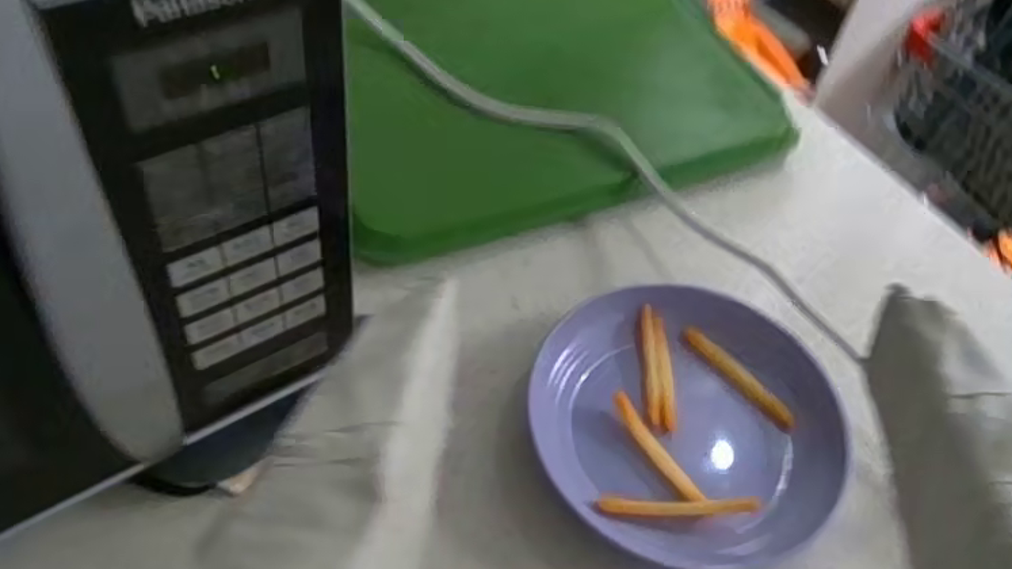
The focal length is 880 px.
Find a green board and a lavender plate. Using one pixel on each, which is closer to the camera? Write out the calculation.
Green board: at (561, 25), depth ≈ 74.1 cm
Lavender plate: at (743, 458), depth ≈ 55.0 cm
Comparison: 55.0 < 74.1
Answer: lavender plate
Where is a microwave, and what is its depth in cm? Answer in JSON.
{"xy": [31, 282], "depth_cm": 30.4}
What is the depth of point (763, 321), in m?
0.589
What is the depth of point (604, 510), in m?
0.499
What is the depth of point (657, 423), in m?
0.548
